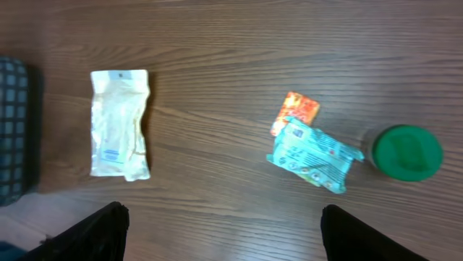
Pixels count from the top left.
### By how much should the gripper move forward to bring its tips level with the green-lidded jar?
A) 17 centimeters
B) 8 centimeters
A) 17 centimeters

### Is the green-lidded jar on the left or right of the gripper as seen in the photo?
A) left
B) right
B) right

